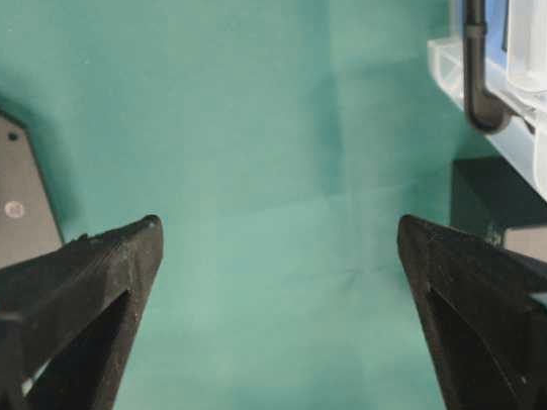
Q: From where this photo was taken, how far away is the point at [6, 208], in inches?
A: 15.0 in
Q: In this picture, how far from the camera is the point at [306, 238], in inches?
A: 16.8 in
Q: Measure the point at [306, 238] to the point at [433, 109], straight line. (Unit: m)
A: 0.116 m
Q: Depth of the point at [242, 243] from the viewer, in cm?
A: 42.6 cm
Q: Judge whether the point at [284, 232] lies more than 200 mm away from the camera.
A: yes
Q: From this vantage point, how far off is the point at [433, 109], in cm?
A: 39.4 cm
